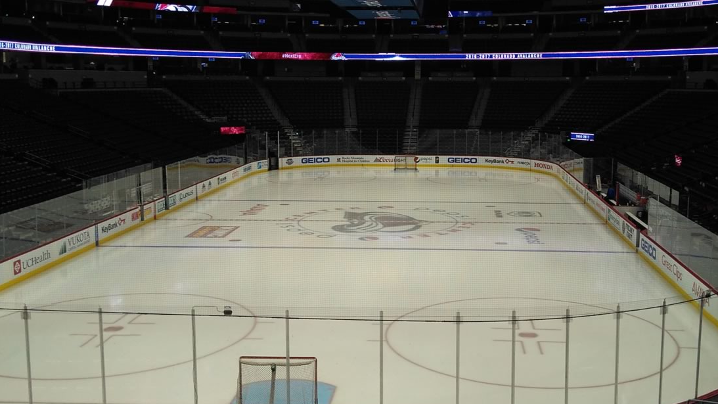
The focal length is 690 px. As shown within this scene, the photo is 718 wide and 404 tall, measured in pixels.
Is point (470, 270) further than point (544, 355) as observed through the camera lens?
Yes

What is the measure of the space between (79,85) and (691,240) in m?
35.6

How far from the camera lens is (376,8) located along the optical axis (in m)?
24.3

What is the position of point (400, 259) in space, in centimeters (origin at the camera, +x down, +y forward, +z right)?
(142, 1720, 104)

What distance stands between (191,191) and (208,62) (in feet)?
82.7

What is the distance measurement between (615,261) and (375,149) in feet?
72.9

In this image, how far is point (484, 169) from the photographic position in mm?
36290

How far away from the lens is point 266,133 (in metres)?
36.8

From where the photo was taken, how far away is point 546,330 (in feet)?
38.7

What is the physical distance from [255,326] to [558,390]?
5441 mm

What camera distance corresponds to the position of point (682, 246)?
13.2 metres

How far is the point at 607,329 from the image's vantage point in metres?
9.92

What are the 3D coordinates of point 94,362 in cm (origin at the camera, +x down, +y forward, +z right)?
(243, 1083, -399)

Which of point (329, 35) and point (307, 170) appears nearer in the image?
point (307, 170)

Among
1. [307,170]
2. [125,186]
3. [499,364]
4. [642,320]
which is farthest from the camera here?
[307,170]

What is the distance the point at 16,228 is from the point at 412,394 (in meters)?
10.1

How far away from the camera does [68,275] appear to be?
641 inches

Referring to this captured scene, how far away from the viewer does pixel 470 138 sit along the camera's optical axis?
120 ft

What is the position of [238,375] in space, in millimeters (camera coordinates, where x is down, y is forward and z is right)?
(2402, 9777, -1656)

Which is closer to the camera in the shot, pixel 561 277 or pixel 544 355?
pixel 544 355

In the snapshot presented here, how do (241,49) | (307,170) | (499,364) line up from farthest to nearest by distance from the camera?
(241,49)
(307,170)
(499,364)

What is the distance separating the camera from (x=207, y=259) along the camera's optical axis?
1766cm

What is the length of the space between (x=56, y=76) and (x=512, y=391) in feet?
121
